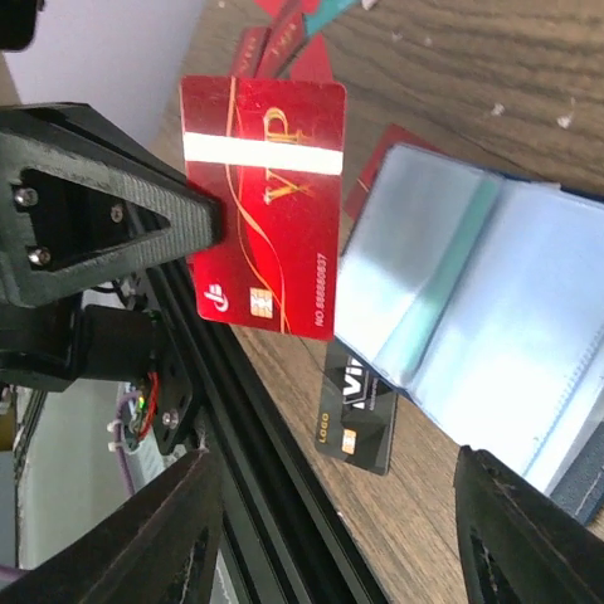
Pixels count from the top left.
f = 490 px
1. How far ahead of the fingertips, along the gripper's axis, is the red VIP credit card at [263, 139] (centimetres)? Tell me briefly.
8.8 centimeters or so.
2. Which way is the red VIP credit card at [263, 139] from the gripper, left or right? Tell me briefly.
Confirmed: left.
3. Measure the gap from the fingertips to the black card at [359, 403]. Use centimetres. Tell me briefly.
Around 14.8 centimeters, I'd say.
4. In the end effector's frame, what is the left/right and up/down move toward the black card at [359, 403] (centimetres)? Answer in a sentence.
It's 1.1 centimeters right and 7.6 centimeters down in the gripper's frame.
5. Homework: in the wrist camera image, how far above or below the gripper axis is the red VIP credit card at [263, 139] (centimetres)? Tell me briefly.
Should be 5.3 centimeters up.
